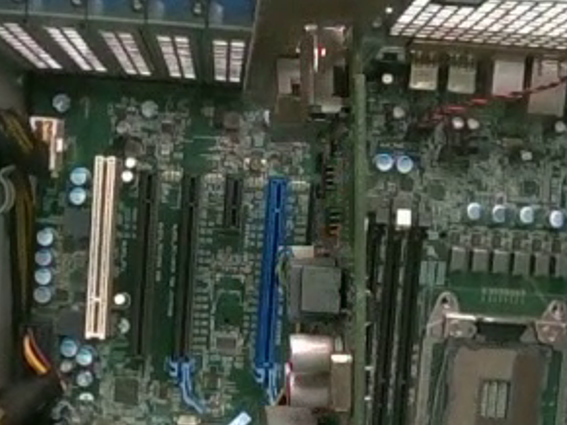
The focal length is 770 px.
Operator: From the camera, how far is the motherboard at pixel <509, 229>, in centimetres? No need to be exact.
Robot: Around 38 centimetres
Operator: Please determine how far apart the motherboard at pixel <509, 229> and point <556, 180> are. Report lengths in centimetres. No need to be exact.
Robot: Around 3 centimetres
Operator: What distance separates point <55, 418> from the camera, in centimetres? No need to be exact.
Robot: Around 36 centimetres
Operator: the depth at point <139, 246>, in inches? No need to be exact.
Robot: Around 14 inches
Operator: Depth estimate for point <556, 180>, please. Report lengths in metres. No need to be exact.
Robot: Around 0.39 metres
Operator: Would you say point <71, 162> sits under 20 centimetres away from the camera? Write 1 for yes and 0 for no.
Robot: 0
